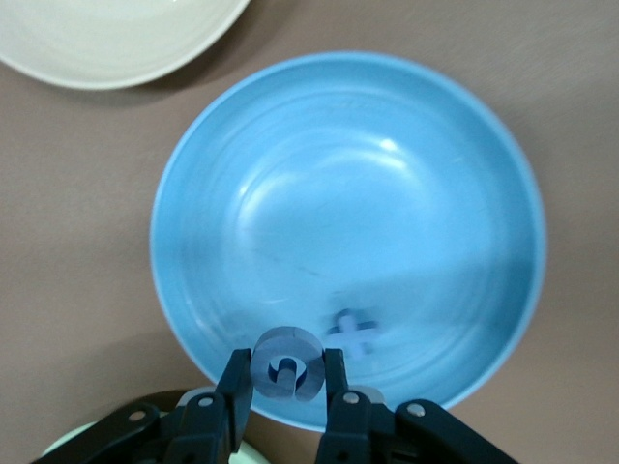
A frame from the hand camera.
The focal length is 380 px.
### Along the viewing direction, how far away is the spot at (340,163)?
200 mm, roughly.

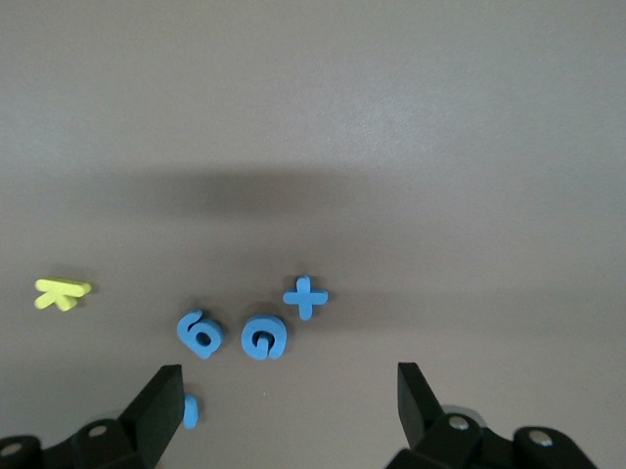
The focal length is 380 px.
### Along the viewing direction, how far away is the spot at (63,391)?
282 mm, roughly.

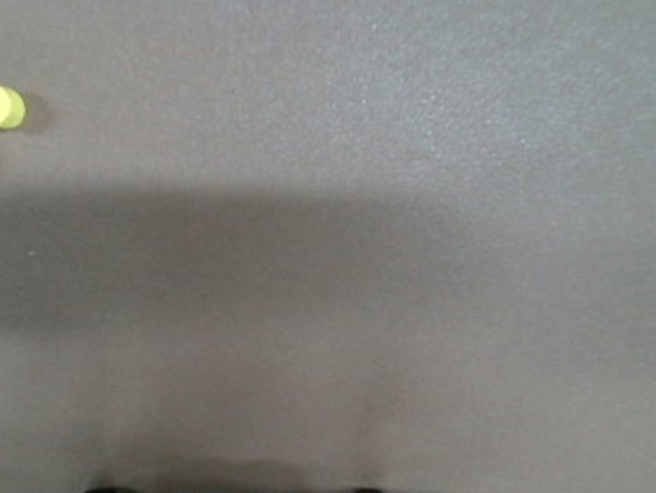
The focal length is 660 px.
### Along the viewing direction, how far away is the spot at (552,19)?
139 mm, roughly.

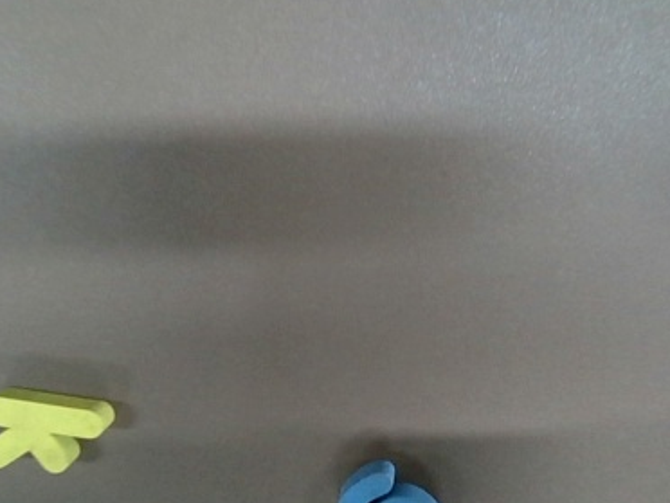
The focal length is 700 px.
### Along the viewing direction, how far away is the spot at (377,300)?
186 mm, roughly.

